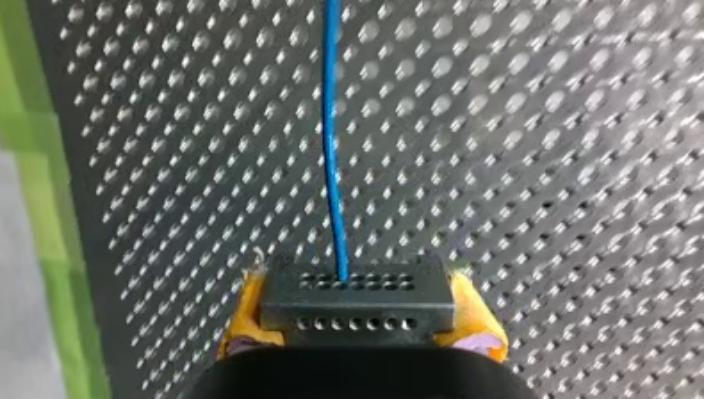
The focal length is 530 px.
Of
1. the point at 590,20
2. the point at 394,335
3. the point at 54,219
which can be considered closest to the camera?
the point at 394,335

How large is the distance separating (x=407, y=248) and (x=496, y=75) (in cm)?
11.6

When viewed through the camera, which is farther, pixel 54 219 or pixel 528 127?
pixel 54 219

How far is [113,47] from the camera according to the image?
13.18 inches

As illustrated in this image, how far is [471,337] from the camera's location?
11.0 centimetres

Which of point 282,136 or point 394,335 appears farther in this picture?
point 282,136

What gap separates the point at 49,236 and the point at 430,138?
11.31 inches

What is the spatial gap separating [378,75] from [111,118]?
0.582 feet

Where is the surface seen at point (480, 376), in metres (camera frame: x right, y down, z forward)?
(0.019, 0.026, 0.078)

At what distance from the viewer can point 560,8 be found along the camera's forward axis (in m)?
0.28

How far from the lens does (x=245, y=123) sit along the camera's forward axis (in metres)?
0.33

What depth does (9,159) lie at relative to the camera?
0.38 m

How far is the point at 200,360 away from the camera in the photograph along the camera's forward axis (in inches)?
15.90

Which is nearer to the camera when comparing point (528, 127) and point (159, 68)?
point (528, 127)

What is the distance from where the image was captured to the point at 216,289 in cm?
37.9

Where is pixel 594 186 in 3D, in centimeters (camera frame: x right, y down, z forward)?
(13.5, -0.7, 30.1)

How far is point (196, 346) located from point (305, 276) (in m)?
0.31

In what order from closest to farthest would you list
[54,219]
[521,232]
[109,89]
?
[521,232] → [109,89] → [54,219]

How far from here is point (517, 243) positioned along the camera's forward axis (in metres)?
0.32

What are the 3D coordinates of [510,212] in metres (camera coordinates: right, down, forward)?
(0.094, 0.008, 0.318)

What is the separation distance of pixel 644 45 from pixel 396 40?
0.408 feet

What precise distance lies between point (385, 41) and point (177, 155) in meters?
0.15

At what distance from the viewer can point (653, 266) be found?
12.22 inches
